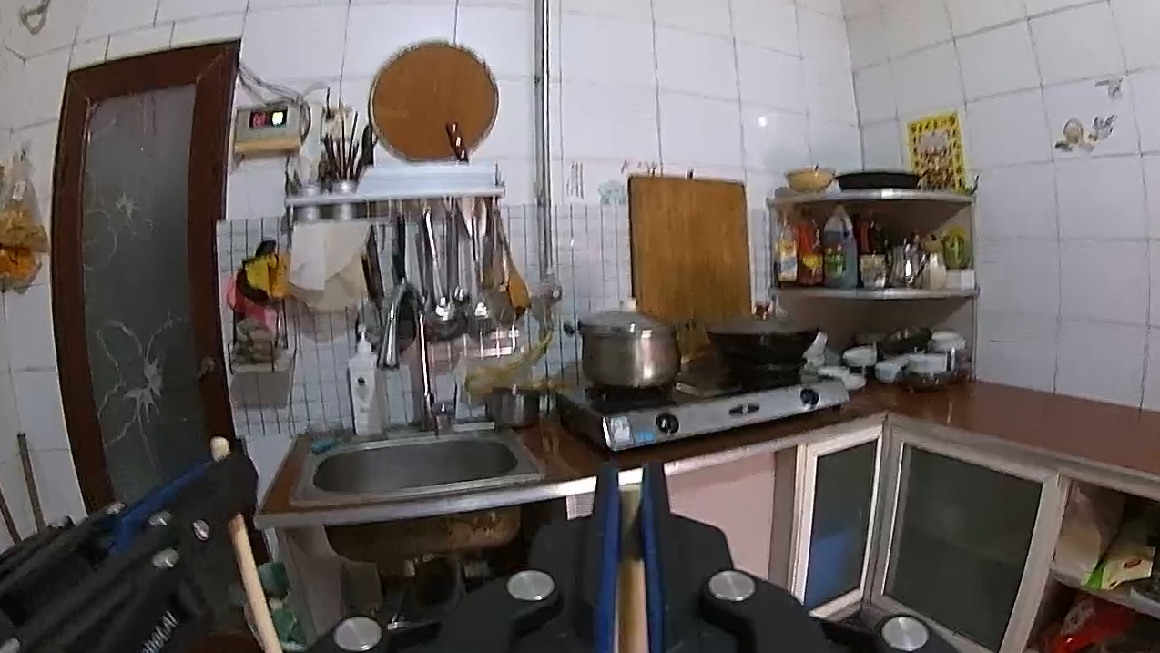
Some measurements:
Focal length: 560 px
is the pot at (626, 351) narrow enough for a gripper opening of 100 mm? No
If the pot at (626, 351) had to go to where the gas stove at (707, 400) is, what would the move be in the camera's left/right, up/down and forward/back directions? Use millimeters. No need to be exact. Right: 190 mm, down: 116 mm and forward: 7 mm
